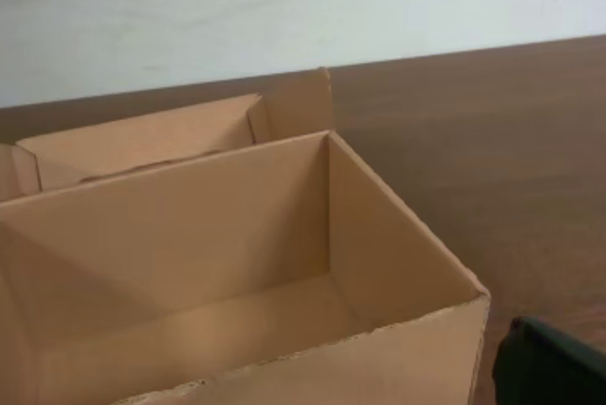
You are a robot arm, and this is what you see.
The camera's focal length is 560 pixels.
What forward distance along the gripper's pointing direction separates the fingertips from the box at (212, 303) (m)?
0.189 meters

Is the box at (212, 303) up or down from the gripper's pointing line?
down

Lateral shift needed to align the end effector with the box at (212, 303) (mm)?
left by 16 millimeters

